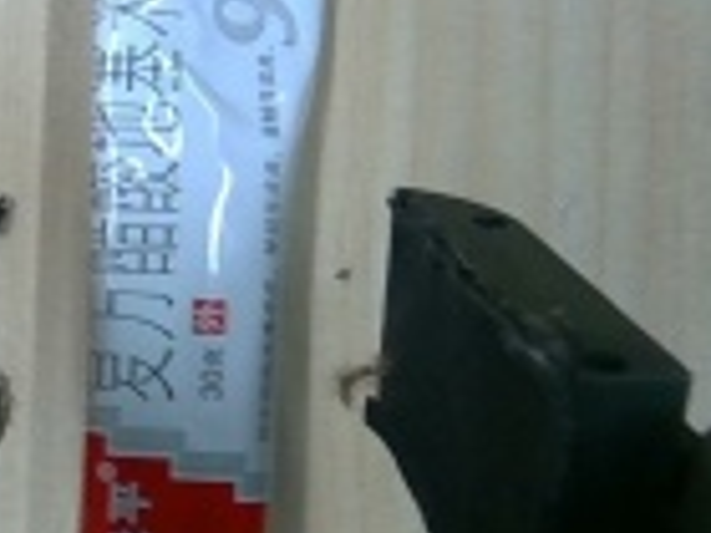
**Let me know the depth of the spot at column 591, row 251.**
approx. 5.5 inches

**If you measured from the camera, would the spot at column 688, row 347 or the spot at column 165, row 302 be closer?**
the spot at column 165, row 302

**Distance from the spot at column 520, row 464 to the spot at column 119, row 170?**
approx. 2.4 inches

